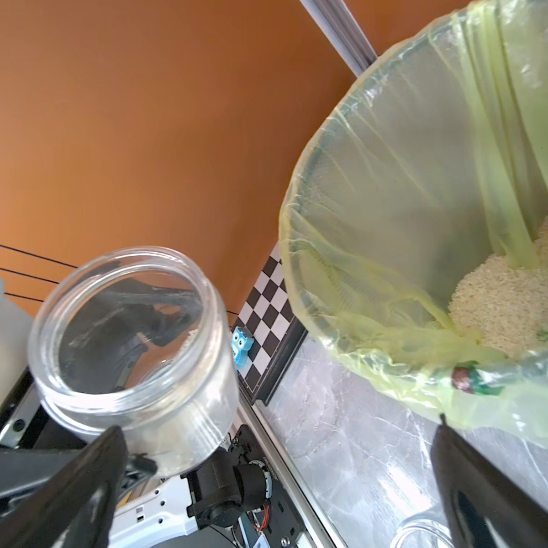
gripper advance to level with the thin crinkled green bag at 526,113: 18.3 cm
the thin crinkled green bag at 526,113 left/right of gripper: right
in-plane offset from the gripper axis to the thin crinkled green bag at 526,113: 17.7 cm right, 8.2 cm up
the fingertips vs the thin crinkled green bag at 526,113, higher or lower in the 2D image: lower
